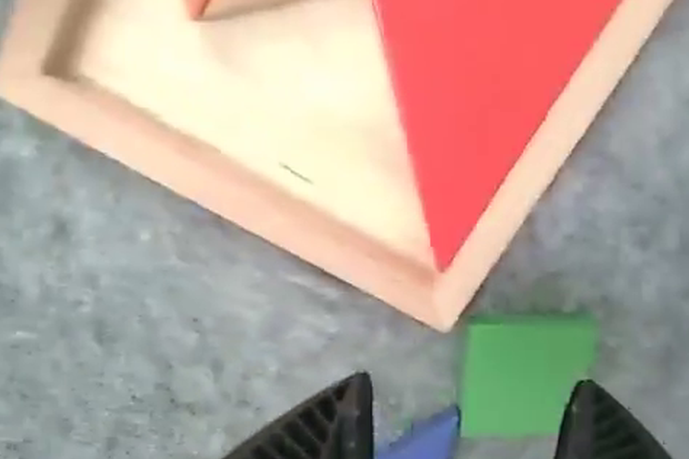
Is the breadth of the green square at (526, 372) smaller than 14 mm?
nope
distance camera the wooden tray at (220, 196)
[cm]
roughly 15.9 cm
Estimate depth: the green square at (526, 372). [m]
roughly 0.181 m
